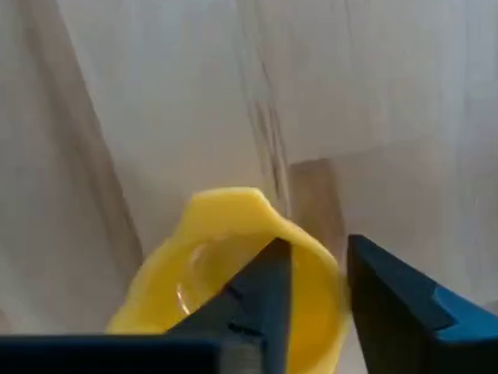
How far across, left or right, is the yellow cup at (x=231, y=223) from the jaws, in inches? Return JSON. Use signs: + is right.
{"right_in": -1}

